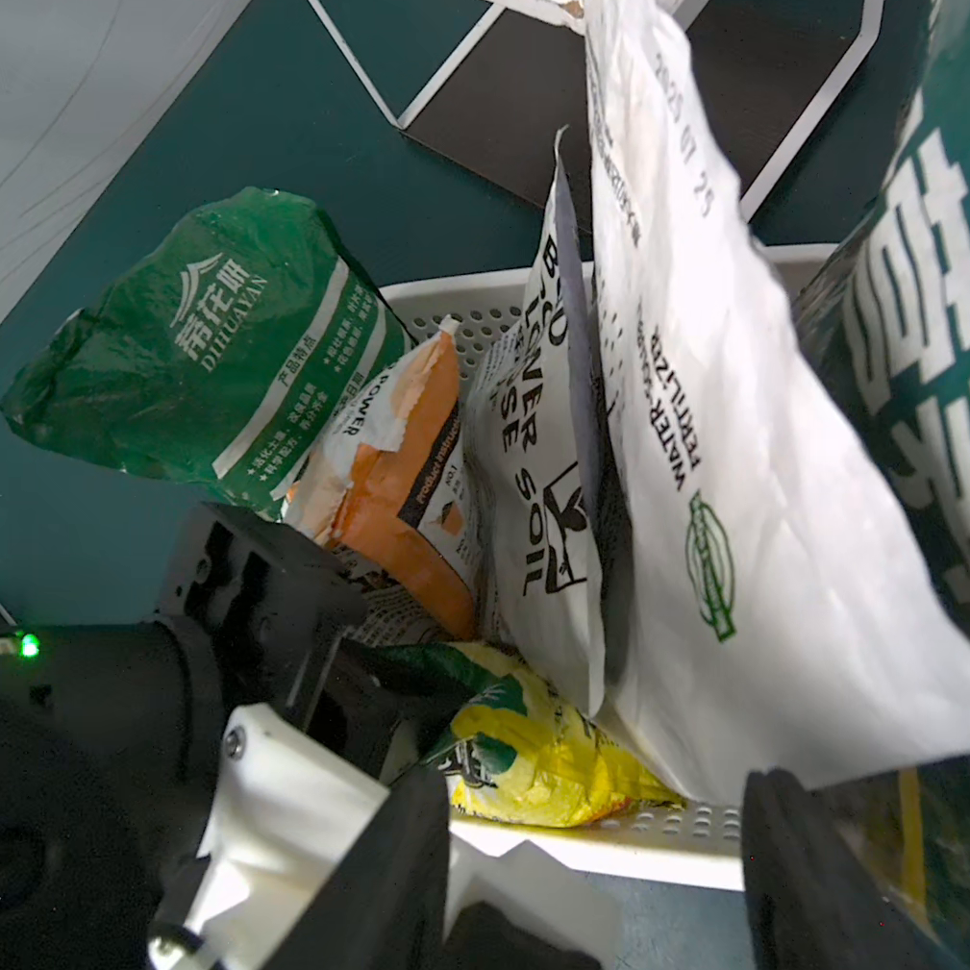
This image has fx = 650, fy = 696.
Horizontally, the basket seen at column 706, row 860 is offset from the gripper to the right.
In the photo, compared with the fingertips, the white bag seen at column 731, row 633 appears higher.
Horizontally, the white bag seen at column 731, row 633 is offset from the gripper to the right.
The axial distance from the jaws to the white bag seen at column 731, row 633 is 3.2 cm.
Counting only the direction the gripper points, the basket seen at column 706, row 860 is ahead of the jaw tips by 9.3 cm.
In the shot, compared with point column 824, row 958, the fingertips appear higher.
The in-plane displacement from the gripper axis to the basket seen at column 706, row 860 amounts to 4.8 cm to the right and 15.4 cm down.
